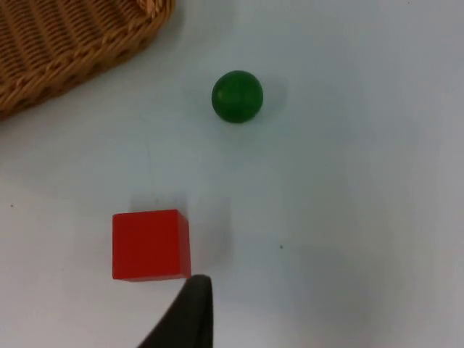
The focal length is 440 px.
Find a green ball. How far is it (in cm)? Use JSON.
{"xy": [237, 92], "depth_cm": 35.7}
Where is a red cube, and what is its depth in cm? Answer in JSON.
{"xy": [150, 239], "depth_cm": 31.8}
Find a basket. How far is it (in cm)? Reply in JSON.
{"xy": [59, 43], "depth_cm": 41.3}
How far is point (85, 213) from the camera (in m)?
0.380
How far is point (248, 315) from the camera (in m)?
0.347
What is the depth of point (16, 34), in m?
0.420
